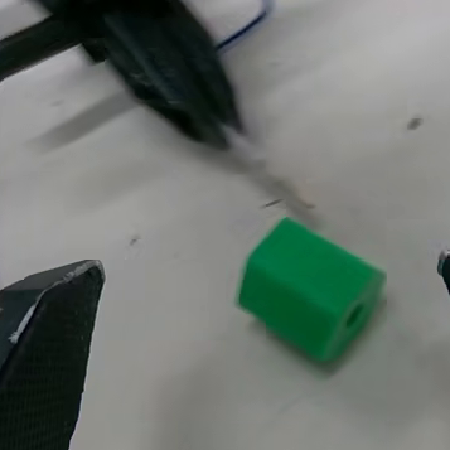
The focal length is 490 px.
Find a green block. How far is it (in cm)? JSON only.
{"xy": [314, 293], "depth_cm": 11.9}
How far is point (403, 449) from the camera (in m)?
0.112
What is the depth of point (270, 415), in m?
0.127
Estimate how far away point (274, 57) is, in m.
0.213
